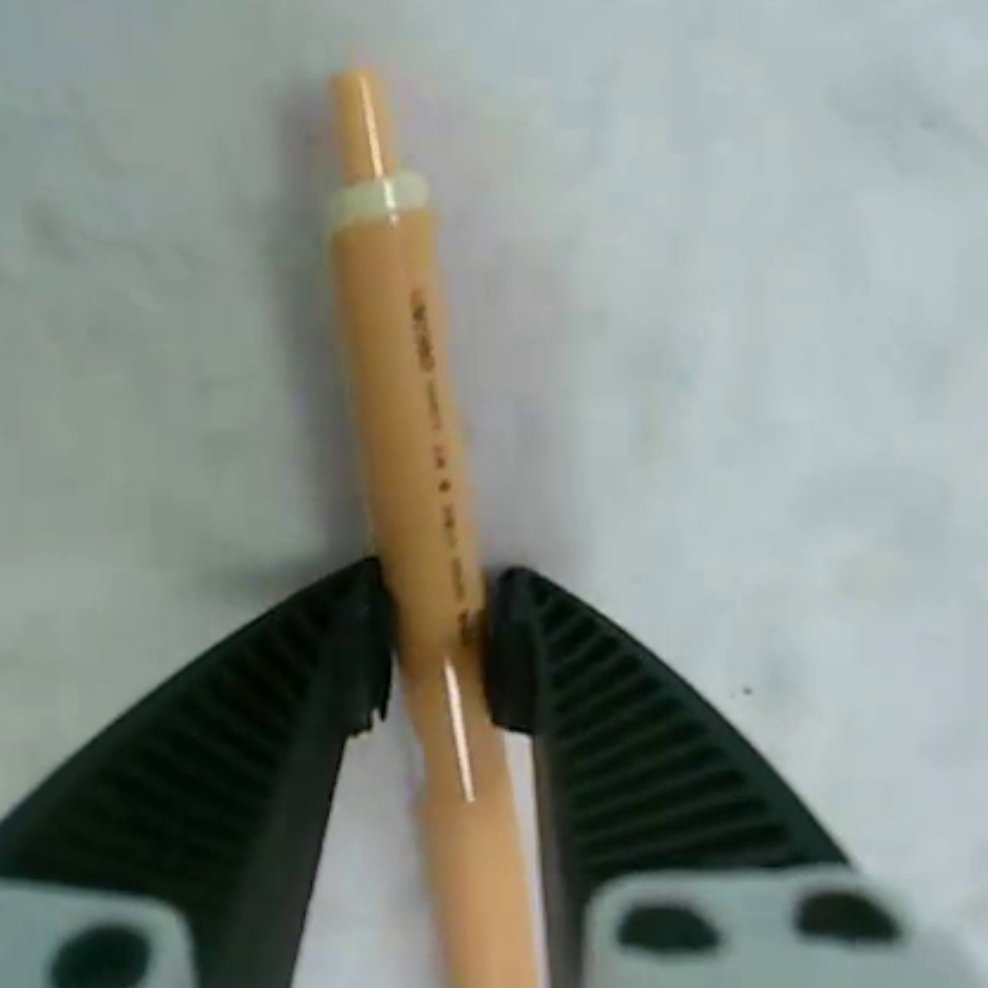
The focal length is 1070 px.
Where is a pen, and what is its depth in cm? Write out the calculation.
Position in the image: (396, 373)
Opposite edges: (373, 539), (472, 525)
Size in the image = √((472 - 373)² + (539 - 525)²) = 100 px
Actual size ≈ 1.2 cm
Distance from the camera = focal length · actual size / size in the image = 1070 · 1.2 / 100 = 12.8 cm
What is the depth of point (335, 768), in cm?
11.5
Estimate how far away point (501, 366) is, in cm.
12.5
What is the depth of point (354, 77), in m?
0.114
